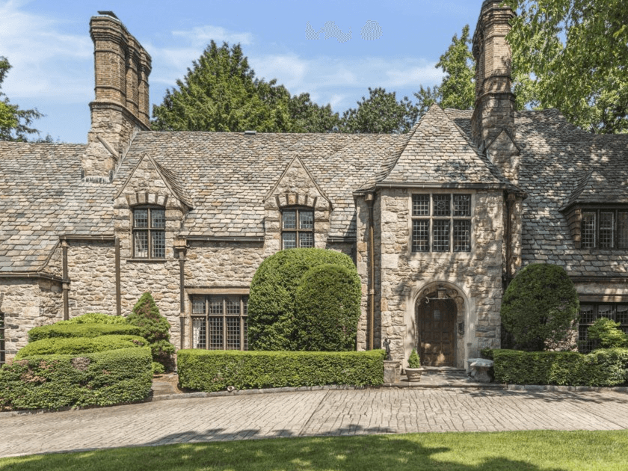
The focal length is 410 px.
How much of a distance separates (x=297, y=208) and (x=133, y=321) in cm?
787

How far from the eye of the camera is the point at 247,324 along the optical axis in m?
17.1

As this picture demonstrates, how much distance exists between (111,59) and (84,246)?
30.1 feet

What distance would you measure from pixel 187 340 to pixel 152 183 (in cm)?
678

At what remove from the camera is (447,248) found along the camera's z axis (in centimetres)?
1600

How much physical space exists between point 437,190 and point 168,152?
1365 centimetres

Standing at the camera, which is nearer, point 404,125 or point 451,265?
point 451,265

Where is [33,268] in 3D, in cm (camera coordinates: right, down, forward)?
(-1073, 126, 1588)

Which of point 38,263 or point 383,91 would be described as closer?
point 38,263

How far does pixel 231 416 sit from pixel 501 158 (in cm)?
1480

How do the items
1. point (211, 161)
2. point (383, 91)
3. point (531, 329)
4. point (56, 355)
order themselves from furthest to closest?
point (383, 91) → point (211, 161) → point (531, 329) → point (56, 355)

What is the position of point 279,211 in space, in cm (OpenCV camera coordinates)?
(-145, -103, 1729)

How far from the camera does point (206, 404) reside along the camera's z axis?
12.0 metres

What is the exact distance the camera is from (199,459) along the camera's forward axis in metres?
7.32

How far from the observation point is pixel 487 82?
720 inches

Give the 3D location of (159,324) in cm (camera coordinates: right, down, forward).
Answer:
(-612, 351, 1648)

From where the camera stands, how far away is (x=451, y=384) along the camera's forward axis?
13.7 meters

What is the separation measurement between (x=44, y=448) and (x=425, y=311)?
44.9 ft

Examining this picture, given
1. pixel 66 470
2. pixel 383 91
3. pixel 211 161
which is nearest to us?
pixel 66 470

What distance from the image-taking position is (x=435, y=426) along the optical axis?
930cm

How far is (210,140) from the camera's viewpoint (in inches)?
881

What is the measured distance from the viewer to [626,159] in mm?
19769

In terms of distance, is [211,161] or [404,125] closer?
[211,161]
